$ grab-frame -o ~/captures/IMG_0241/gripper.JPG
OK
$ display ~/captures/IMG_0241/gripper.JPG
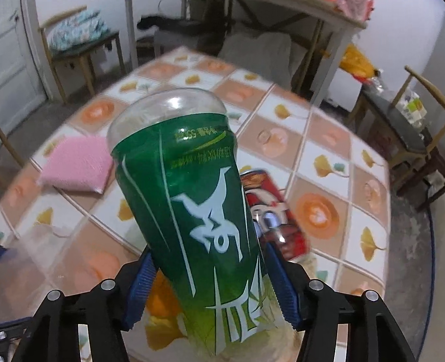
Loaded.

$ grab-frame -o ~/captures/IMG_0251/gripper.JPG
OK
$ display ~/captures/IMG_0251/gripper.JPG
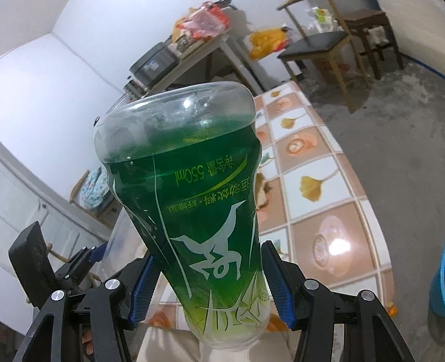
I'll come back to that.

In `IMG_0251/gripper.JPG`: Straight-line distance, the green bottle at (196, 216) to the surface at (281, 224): 0.17 meters.
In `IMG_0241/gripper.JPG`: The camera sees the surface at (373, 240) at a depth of 0.21 meters.
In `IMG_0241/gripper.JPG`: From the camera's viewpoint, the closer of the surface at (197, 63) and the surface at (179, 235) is the surface at (179, 235).
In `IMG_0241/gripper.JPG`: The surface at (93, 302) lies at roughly 0.06 meters from the camera.
